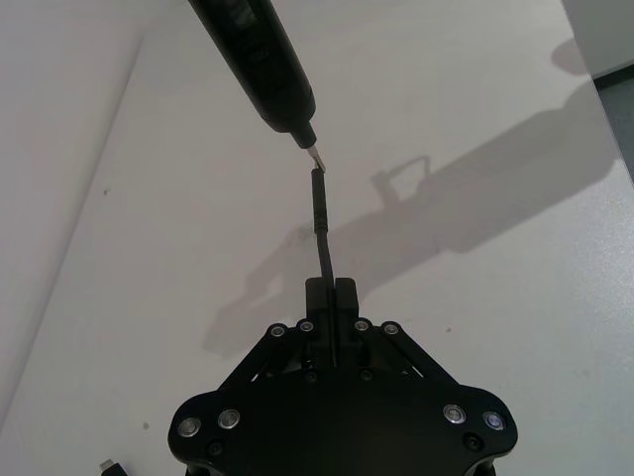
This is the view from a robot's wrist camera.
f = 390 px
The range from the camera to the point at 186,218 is 0.39 metres.
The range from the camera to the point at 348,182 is 0.32 metres.
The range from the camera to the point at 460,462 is 0.09 metres.
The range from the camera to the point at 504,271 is 0.23 metres.
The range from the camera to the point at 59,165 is 0.54 metres.
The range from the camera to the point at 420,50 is 0.37 metres.
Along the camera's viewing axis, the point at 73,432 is 0.32 metres out.
